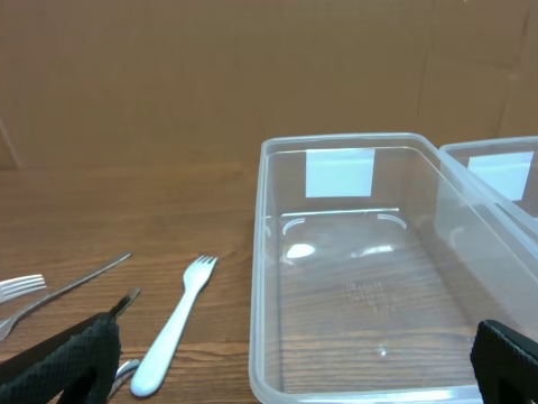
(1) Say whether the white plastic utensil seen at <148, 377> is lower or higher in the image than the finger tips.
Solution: lower
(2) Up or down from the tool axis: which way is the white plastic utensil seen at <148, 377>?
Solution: down
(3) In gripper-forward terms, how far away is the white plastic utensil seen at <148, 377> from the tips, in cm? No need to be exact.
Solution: 11 cm
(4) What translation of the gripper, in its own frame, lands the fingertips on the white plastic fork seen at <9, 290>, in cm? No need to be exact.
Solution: 27 cm to the left, 15 cm down and 20 cm forward
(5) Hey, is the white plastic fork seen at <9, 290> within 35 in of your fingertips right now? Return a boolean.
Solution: true
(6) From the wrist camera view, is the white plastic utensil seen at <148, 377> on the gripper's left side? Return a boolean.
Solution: true
